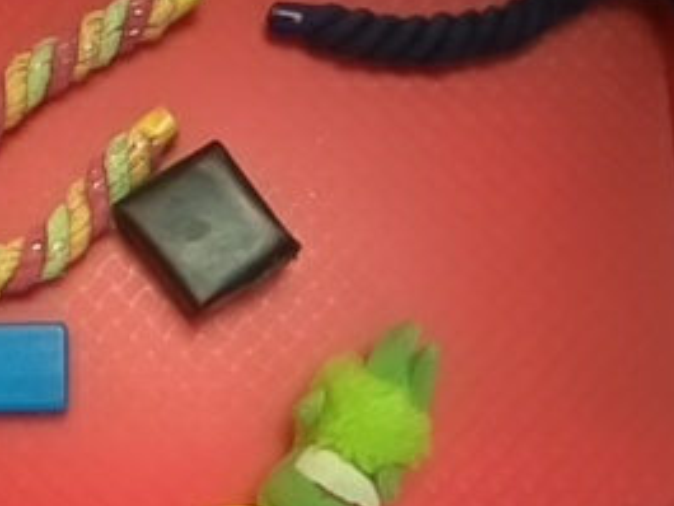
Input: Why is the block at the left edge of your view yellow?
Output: The block at the left edge is actually blue, not yellow.
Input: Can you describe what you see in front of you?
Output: I see a red textured surface with a black square block lying on it, next to multicolored twisted rope on the left. A dark twisted rope runs along the top, a blue block sits at the left edge, and a fuzzy green plush toy is at the bottom.
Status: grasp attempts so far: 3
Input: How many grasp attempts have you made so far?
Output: I have made 3 grasp attempts so far.
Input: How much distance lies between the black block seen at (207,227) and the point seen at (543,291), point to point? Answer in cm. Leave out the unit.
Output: 13.0
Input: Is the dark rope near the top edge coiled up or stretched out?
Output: The dark rope is stretched out in a gentle curve, not coiled up.
